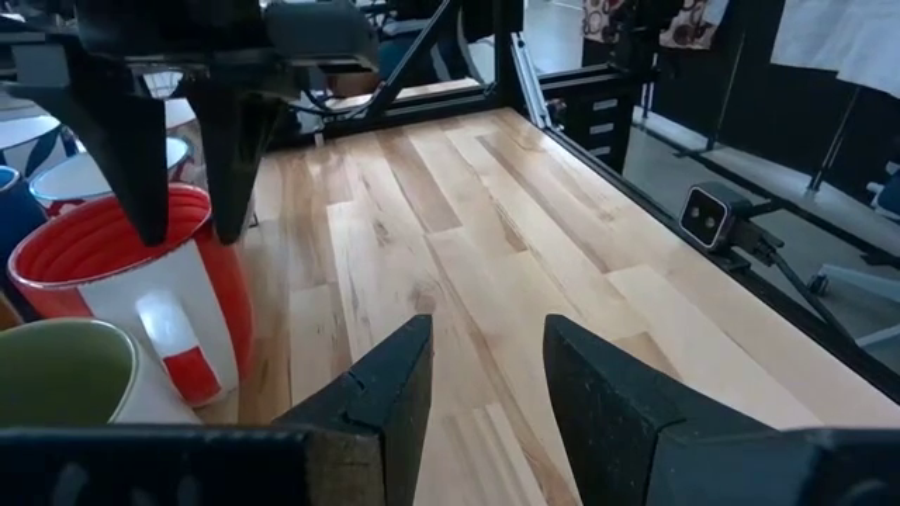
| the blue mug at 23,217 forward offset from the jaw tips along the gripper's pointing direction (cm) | 16 |
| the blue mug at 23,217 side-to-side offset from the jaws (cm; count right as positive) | -27 |
